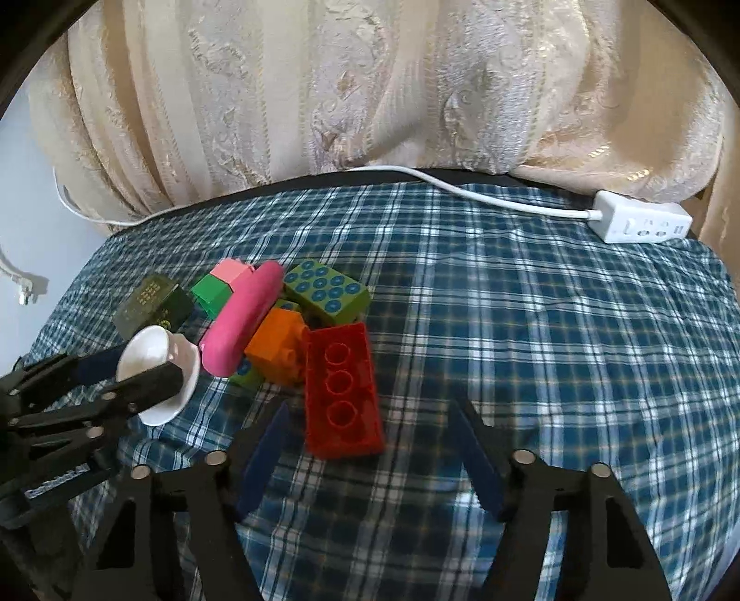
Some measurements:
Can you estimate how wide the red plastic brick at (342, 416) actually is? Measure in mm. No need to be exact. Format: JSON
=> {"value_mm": 32}
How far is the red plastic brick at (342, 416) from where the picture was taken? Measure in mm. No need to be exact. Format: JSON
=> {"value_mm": 120}
